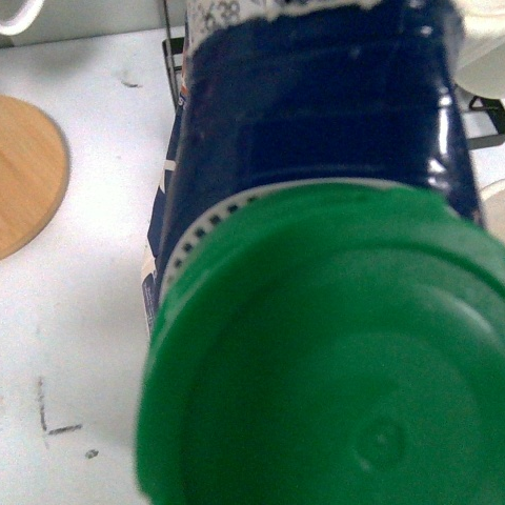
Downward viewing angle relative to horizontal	66°
